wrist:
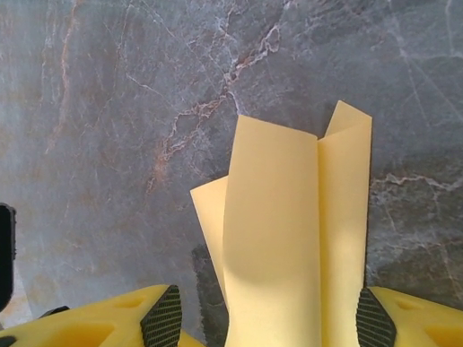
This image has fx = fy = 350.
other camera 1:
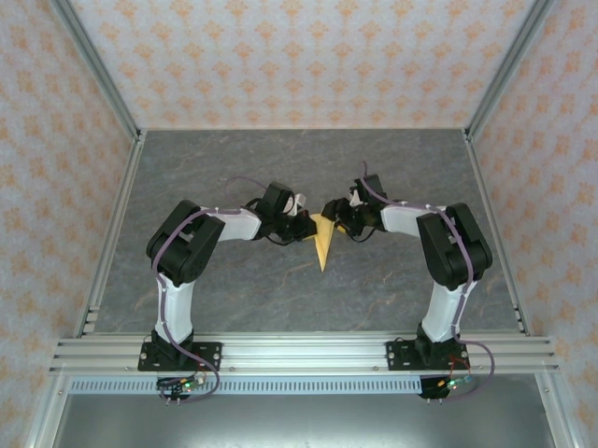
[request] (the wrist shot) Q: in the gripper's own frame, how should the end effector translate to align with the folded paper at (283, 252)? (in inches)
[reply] right 0.1; up 0.5
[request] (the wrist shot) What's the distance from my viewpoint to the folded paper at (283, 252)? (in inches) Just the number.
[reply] 3.6
